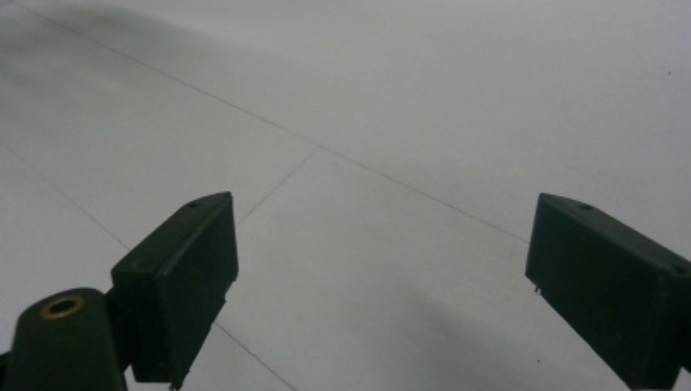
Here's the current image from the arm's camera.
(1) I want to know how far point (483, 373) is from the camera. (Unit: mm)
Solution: 117
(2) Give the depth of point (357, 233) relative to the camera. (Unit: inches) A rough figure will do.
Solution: 6
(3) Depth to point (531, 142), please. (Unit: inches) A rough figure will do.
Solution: 7
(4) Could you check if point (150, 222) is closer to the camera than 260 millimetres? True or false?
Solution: true
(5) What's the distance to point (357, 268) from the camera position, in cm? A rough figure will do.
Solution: 14
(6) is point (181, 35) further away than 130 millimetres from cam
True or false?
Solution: true
